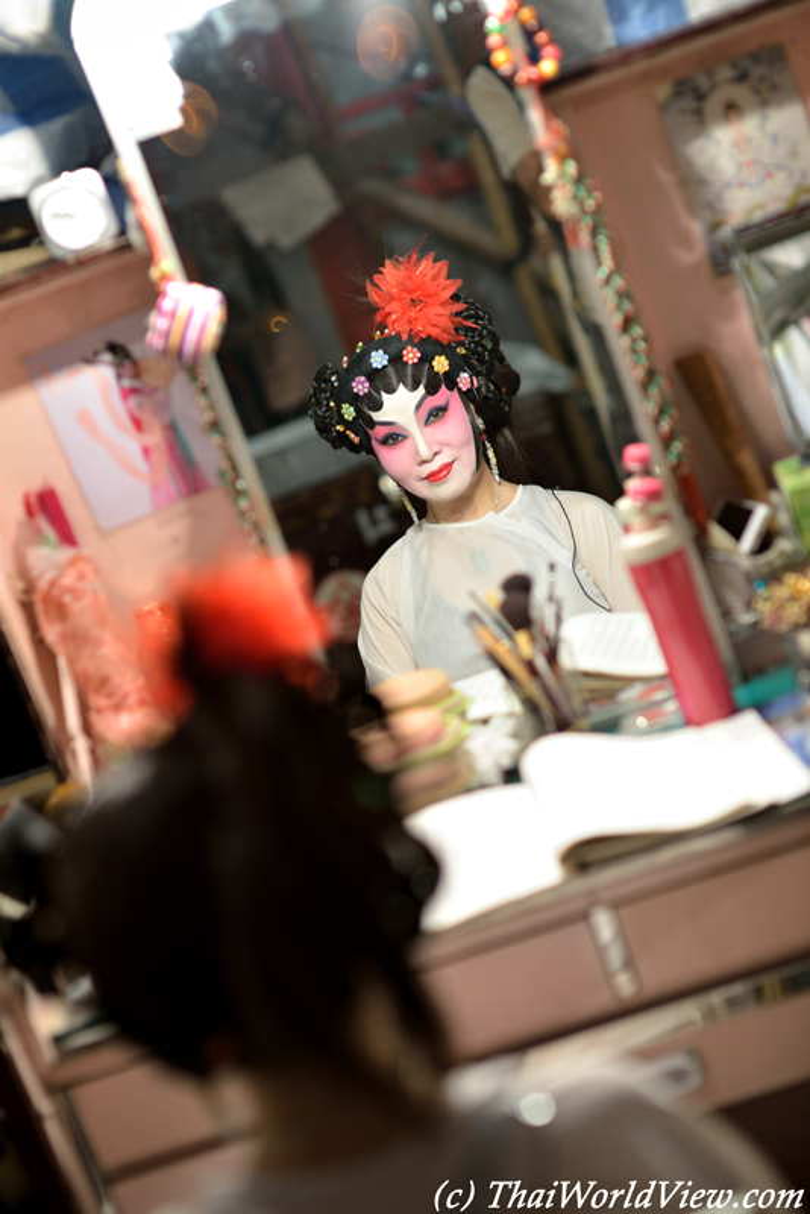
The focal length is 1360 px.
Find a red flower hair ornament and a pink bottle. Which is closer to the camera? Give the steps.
Red flower hair ornament: at (235, 627), depth ≈ 80.0 cm
Pink bottle: at (674, 607), depth ≈ 125.8 cm
Depths: 80.0 < 125.8
Closer: red flower hair ornament
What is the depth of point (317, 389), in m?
1.278
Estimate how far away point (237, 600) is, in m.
0.804
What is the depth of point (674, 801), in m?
1.204
